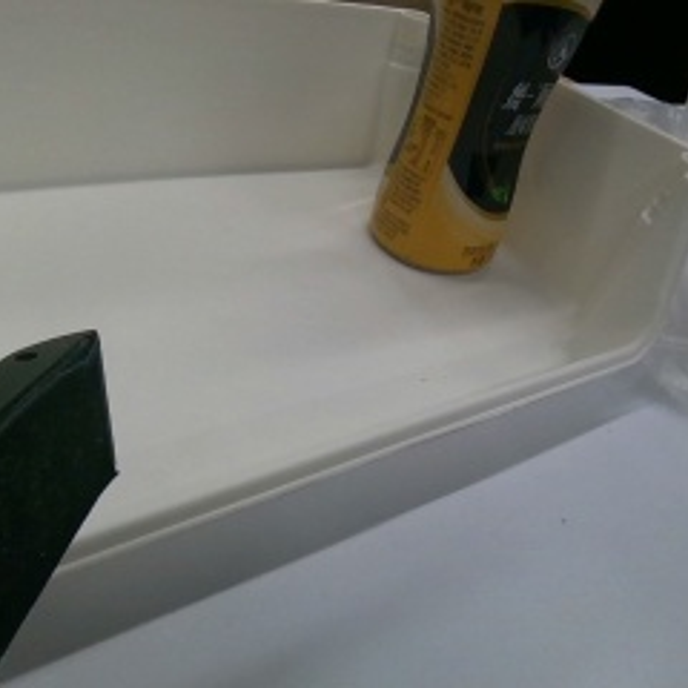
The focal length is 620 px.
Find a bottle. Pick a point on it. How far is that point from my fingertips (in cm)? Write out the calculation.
Where the fingertips would meet: at (399, 355), depth ~ 11.2 cm
Bottle: at (503, 47), depth ~ 22.4 cm
Ahead = object depth - fingertip depth = 22.4 - 11.2 = 11.2 cm
Right of the fingertips ~ 4.8 cm
Down from the fingertips ~ -10.9 cm
Straight-line distance = sqrt(ahead**2 + right**2 + down**2) = sqrt(11.2**2 + 4.8**2 + (-10.9)**2) = 16.3 cm
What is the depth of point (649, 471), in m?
0.207
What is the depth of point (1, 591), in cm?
6.9
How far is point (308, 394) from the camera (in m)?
0.207
